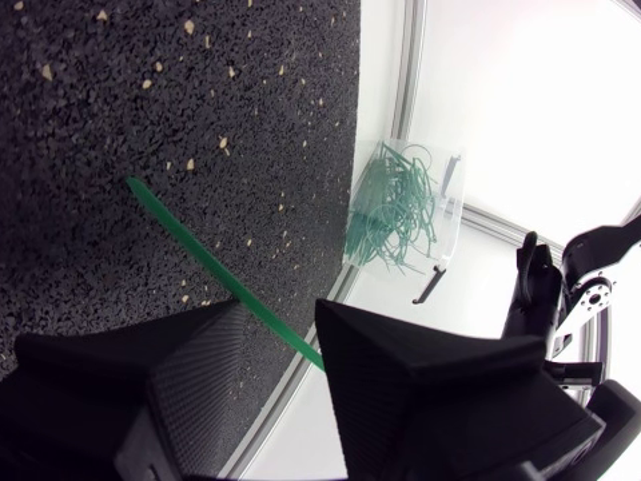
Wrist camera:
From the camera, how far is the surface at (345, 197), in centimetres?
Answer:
I'd estimate 39.9 cm.
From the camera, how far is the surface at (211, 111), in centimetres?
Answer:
I'd estimate 11.2 cm.
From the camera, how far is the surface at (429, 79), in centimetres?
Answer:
I'd estimate 58.7 cm.
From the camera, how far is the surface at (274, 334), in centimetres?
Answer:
I'd estimate 33.3 cm.
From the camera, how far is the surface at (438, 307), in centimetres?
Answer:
I'd estimate 68.1 cm.
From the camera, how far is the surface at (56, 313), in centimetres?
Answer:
I'd estimate 7.2 cm.
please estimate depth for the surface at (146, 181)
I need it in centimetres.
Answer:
I'd estimate 9.5 cm.
